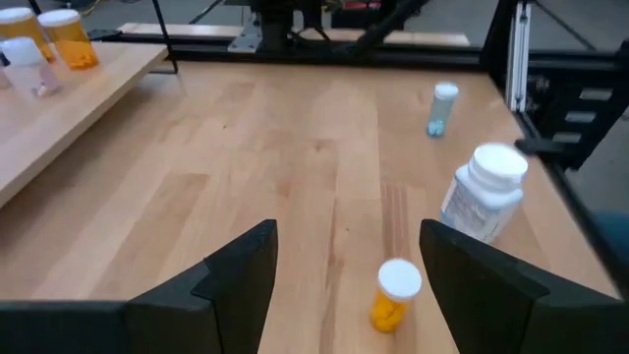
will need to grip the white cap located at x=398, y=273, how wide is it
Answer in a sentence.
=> I'd put it at 26 mm.
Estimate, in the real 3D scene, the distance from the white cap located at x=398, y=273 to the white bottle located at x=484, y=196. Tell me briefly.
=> Straight line: 102 mm.
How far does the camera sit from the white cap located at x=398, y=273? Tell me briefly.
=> Approximately 196 mm.
